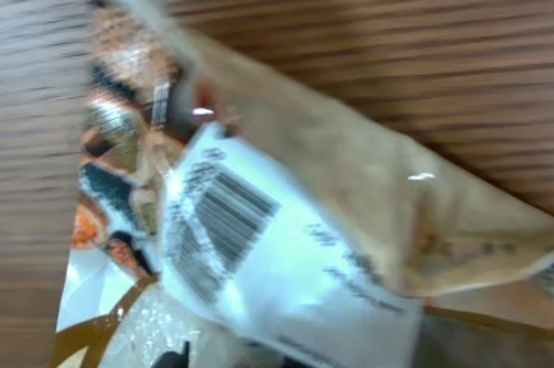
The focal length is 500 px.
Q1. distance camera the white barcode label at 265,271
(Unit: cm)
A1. 9.1 centimetres

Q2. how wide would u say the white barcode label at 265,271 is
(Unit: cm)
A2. 2.8 centimetres

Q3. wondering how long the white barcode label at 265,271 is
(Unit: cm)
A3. 5.8 centimetres

